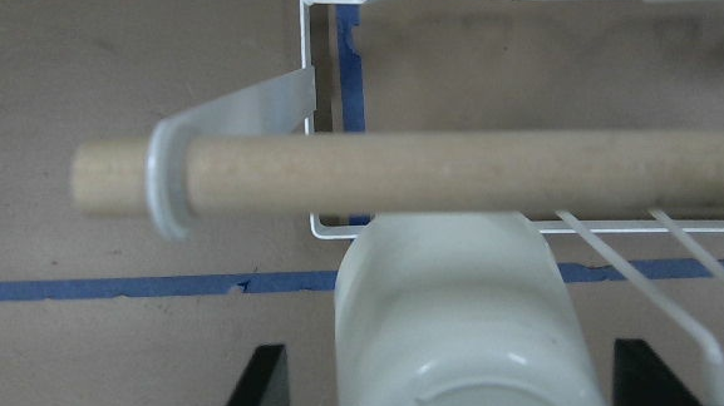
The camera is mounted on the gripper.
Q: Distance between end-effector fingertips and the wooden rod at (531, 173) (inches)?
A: approximately 3.5in
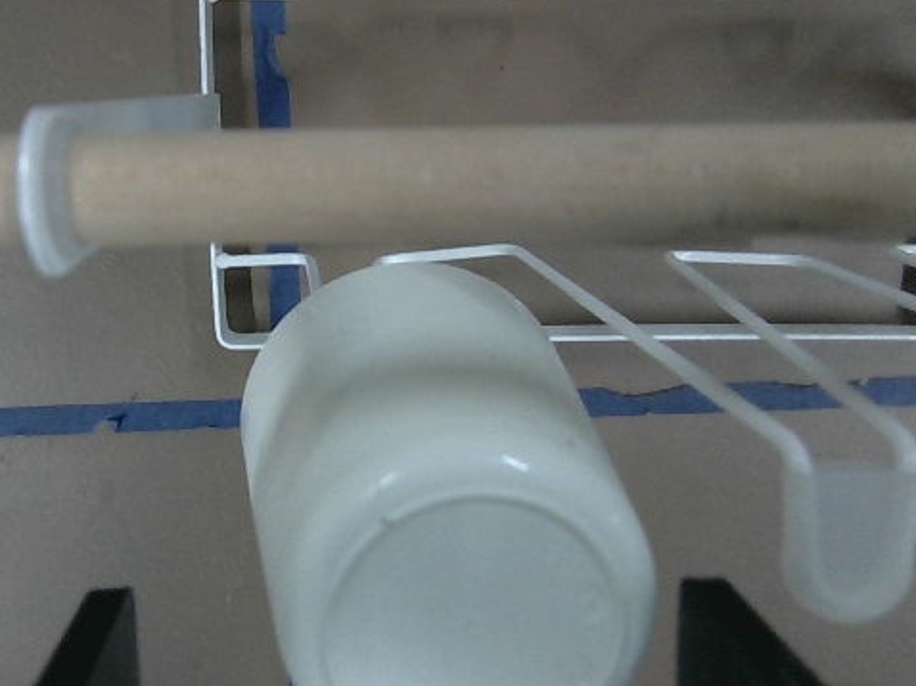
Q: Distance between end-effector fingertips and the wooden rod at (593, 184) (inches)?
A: approximately 3.7in
